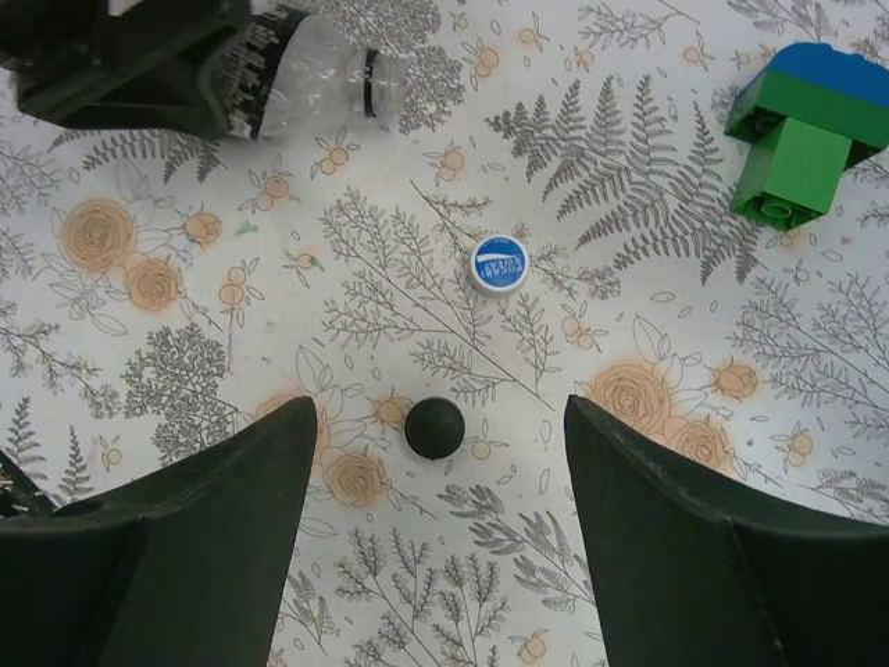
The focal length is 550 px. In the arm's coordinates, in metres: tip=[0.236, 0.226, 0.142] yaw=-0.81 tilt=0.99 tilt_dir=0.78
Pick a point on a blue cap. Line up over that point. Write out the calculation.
Blue cap: pixel (497, 264)
Where the gripper would land: (449, 408)
Gap right in the image ≈ 0.024 m
Gap up in the image ≈ 0.070 m
Image right, in the arm's axes = (cos(yaw), sin(yaw)) = (cos(-0.81), sin(-0.81)) = (0.689, -0.724)
Image up, in the arm's axes = (-sin(yaw), cos(yaw)) = (0.724, 0.689)
Move = gap right × image right + gap up × image up = 0.024 × (0.689, -0.724) + 0.070 × (0.724, 0.689) = (0.067, 0.031) m
Target = tip + move = (0.236, 0.226) + (0.067, 0.031) = (0.303, 0.257) m
Length of the move = √(0.067² + 0.031²) = 0.074 m
Lined up to begin with (within 0.02 m)? 0.074 ≥ 0.02, so no
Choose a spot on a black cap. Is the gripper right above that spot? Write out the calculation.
Black cap: pixel (435, 428)
Where the gripper would land: (449, 408)
Gap right in the image ≈ -0.006 m
Gap up in the image ≈ -0.009 m
Image right, in the arm's axes = (cos(yaw), sin(yaw)) = (cos(-0.81), sin(-0.81)) = (0.689, -0.724)
Image up, in the arm's axes = (-sin(yaw), cos(yaw)) = (0.724, 0.689)
Move = gap right × image right + gap up × image up = -0.006 × (0.689, -0.724) + (-0.009) × (0.724, 0.689) = (-0.011, -0.002) m
Target = tip + move = (0.236, 0.226) + (-0.011, -0.002) = (0.225, 0.224) m
Length of the move = √((-0.011)² + (-0.002)²) = 0.011 m
Lined up (within 0.02 m)? 0.011 < 0.02, so yes
